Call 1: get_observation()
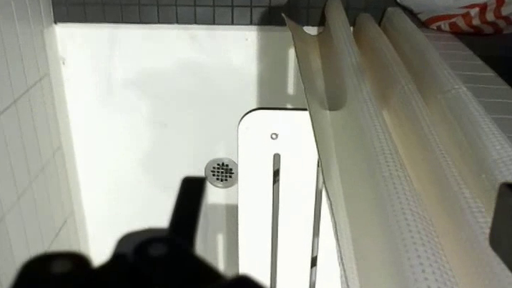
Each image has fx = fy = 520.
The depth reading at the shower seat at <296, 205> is one hundred twenty centimetres.
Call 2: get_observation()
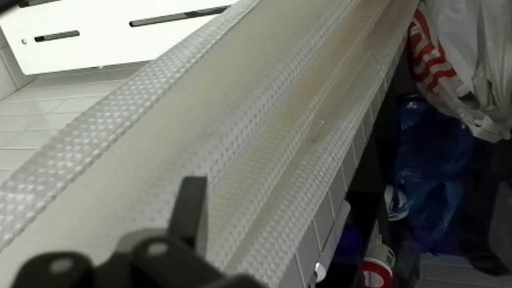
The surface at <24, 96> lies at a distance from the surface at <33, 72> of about seven centimetres.
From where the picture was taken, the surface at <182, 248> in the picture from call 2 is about eleven centimetres away.
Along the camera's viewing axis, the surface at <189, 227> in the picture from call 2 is twelve centimetres out.
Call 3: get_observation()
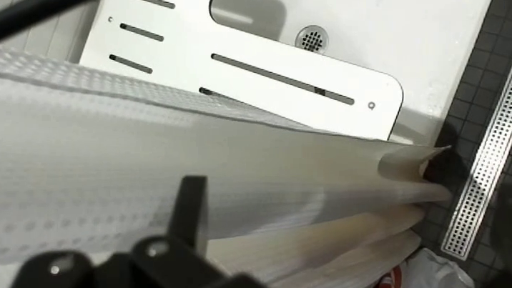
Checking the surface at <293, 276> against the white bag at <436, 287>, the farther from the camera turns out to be the white bag at <436, 287>.
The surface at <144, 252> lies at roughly eleven centimetres from the camera.
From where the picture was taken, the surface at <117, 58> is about one hundred fifty-three centimetres away.
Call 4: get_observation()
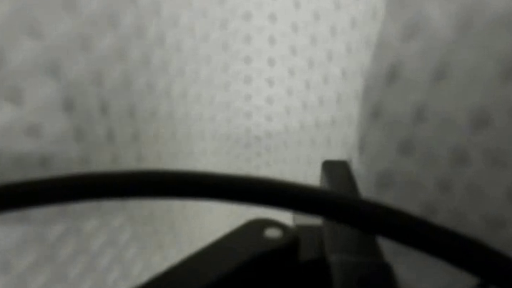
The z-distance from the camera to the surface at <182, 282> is ten centimetres.
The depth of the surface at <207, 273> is ten centimetres.
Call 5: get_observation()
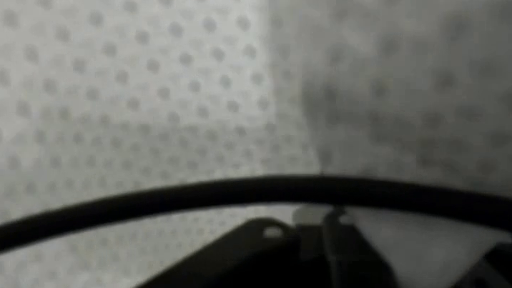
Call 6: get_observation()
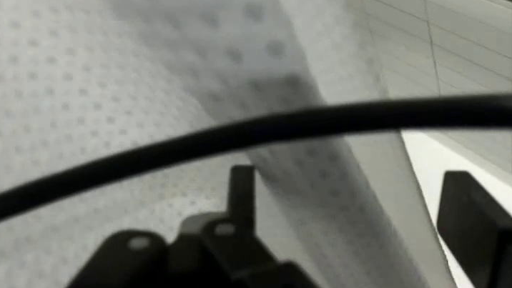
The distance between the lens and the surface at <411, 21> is one hundred forty-eight centimetres.
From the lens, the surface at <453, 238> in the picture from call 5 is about eleven centimetres away.
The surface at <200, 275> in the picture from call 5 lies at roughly ten centimetres from the camera.
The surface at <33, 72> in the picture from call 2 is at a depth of one hundred forty-seven centimetres.
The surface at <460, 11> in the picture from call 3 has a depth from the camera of one hundred seventy-three centimetres.
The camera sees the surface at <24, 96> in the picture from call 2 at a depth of one hundred forty-six centimetres.
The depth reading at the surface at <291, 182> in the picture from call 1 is one hundred seventeen centimetres.
